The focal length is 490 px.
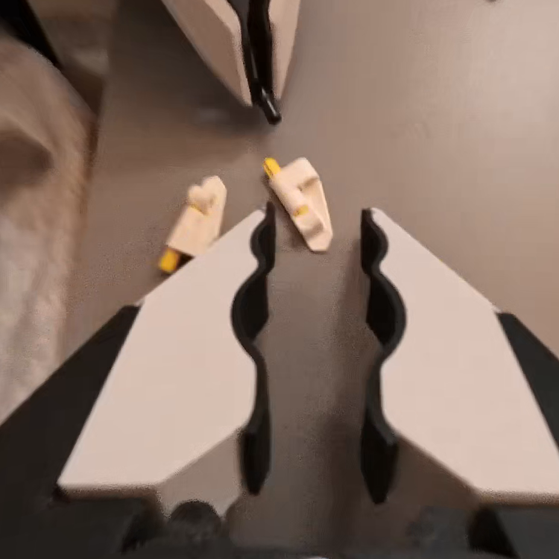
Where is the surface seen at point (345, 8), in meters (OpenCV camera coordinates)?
(0.026, -0.106, 0.182)

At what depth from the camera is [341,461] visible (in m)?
0.14

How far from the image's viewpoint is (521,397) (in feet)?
0.24

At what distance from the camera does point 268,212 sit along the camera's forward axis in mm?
126

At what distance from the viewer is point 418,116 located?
0.540 feet

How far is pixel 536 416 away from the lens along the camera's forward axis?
71 millimetres

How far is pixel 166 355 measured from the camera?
0.09 m

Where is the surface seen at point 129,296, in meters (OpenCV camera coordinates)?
(-0.049, 0.005, 0.169)

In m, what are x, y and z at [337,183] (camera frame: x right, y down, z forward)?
(0.021, -0.033, 0.164)

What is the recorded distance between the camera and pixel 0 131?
0.18 metres

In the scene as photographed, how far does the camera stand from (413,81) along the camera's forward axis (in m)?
0.17

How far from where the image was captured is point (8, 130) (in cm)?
18.9
